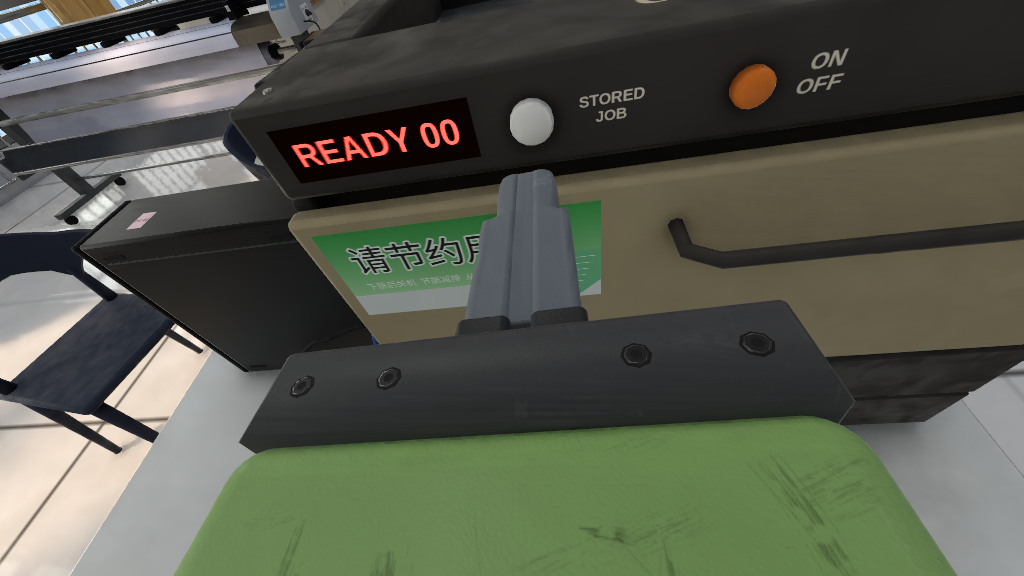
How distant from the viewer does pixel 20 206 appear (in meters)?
3.322

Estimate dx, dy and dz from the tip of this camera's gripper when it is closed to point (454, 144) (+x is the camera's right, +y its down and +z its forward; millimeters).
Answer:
(-39, -44, 54)

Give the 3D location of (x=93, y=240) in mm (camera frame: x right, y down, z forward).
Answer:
(-479, -54, 433)

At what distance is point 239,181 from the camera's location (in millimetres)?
2888

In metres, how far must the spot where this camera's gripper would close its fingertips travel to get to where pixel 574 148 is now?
0.074

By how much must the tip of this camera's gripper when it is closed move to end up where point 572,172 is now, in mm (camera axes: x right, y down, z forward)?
(30, -40, 88)

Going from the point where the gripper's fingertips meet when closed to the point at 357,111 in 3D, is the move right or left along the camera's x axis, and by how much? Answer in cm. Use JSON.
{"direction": "left", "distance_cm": 8.7}

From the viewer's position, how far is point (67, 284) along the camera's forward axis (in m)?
2.344

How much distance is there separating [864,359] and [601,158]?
299 mm

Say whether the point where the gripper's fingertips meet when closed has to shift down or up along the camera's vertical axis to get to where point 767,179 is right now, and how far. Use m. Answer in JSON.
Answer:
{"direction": "up", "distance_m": 0.023}

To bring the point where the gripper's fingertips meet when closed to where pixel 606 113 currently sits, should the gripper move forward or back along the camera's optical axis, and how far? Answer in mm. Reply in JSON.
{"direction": "forward", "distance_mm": 40}

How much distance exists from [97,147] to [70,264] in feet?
6.178

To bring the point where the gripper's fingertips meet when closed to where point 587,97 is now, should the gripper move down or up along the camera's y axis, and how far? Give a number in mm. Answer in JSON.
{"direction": "up", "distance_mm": 60}

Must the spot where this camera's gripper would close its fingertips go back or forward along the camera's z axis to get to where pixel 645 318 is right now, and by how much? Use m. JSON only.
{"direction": "back", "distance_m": 0.084}

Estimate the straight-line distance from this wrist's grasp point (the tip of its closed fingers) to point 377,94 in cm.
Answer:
10.3

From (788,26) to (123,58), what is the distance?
3260 millimetres

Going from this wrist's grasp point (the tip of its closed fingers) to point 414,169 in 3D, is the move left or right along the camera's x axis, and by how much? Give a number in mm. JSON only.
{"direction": "left", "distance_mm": 64}

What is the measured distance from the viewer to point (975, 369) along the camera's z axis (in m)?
0.331

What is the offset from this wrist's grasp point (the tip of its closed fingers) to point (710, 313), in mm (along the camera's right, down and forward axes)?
(25, 37, -86)

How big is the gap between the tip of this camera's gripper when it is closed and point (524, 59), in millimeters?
76
